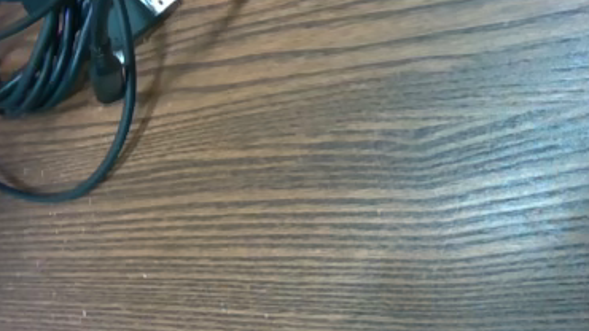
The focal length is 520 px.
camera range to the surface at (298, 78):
18.9 cm
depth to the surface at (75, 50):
23.7 cm
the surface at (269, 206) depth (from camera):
19.4 cm
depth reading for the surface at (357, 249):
17.4 cm
